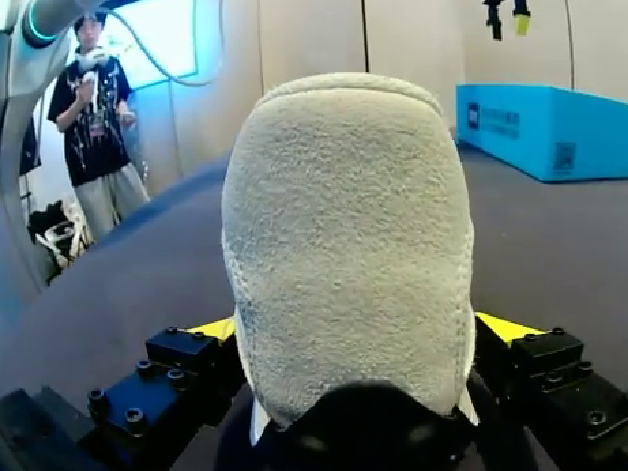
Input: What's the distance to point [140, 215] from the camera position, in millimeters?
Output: 393 millimeters
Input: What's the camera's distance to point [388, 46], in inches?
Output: 51.6 inches
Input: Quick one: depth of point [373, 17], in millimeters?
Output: 1228 millimeters
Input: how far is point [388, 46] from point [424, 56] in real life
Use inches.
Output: 8.8 inches
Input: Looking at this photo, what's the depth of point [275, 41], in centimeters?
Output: 151.3 centimeters
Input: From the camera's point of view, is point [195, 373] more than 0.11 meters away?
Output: No
